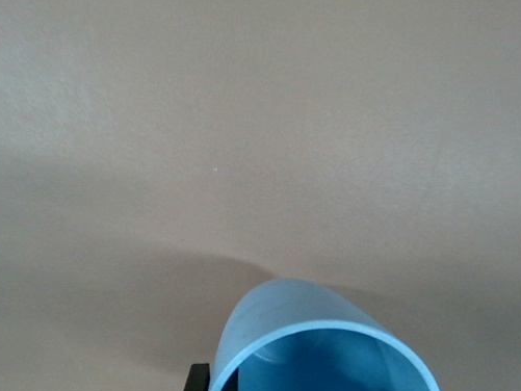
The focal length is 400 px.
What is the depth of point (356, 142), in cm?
24.4
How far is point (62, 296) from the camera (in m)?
0.260
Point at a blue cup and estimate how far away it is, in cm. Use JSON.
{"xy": [318, 383], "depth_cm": 22.5}
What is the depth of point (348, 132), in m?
0.243
